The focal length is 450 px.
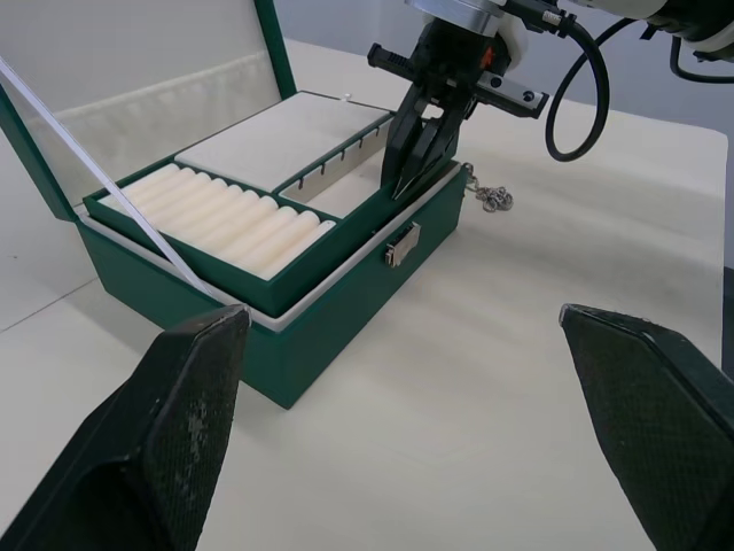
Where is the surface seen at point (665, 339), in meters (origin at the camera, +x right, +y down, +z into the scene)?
(0.048, 0.010, 0.072)

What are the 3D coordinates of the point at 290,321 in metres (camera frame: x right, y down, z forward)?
(-0.036, 0.022, 0.214)

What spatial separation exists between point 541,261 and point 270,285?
24.1 centimetres

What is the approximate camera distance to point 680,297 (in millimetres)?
335

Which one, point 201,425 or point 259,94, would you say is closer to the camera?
point 201,425

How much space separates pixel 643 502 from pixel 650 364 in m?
0.022

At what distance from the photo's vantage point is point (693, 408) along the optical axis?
0.203ft

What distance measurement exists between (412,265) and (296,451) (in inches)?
6.02

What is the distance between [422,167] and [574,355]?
0.672 feet

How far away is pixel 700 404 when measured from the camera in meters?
0.061

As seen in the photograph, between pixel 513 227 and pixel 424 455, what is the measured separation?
0.232 m

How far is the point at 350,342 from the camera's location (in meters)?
0.284

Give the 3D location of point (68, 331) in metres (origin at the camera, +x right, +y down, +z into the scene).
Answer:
(-0.186, 0.035, 0.277)

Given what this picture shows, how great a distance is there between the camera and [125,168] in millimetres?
335

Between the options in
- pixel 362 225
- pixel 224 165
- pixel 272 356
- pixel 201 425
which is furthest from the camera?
pixel 224 165

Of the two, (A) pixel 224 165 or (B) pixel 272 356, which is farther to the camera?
(A) pixel 224 165

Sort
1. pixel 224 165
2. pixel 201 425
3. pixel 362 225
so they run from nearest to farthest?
1. pixel 201 425
2. pixel 362 225
3. pixel 224 165

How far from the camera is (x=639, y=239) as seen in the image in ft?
1.285

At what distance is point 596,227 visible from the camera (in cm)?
40.0

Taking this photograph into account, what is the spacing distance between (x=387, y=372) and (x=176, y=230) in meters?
0.149

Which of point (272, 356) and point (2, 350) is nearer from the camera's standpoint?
point (272, 356)

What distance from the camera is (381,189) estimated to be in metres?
0.271

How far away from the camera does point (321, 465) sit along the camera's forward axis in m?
0.223
